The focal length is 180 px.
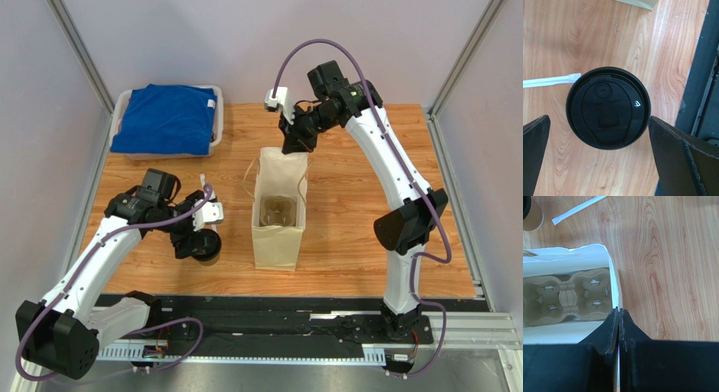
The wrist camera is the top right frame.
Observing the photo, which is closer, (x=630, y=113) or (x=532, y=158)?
(x=532, y=158)

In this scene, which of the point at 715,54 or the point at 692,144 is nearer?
the point at 692,144

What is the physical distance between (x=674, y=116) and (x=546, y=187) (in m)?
0.252

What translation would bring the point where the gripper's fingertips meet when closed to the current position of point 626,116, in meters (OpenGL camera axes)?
(0.023, 0.003, -0.025)

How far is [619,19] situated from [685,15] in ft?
0.306

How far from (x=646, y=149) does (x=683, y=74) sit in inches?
5.13

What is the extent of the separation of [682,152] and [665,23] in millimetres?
215

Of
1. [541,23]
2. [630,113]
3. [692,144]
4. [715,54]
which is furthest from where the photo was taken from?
[715,54]

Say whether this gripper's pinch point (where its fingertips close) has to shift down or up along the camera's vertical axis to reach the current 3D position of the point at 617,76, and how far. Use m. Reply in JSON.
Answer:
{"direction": "up", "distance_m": 0.041}

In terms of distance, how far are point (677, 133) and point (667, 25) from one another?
0.198 m

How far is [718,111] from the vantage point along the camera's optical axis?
28.4 cm

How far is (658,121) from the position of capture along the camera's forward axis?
135 mm

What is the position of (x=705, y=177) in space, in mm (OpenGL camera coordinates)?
(34, -32, -75)

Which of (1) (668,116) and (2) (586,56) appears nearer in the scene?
(2) (586,56)

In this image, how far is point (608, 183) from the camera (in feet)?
0.990

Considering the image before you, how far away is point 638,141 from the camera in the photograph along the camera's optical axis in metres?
0.290

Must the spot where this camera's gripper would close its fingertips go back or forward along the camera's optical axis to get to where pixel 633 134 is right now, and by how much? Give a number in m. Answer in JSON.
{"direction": "forward", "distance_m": 0.029}

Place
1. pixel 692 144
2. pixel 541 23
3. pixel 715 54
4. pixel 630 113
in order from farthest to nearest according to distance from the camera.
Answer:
pixel 715 54 → pixel 541 23 → pixel 630 113 → pixel 692 144

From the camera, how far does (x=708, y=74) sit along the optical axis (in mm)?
285

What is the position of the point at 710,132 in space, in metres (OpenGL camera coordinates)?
(0.138, -0.054, -0.290)

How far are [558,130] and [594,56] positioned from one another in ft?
0.436

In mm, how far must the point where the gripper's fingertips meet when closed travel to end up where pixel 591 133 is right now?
32

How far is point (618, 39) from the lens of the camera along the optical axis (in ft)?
0.855

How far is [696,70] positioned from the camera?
0.283 meters

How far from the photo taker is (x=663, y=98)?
0.279m

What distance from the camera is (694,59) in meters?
0.278

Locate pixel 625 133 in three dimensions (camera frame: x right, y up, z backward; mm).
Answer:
(4, -35, -177)
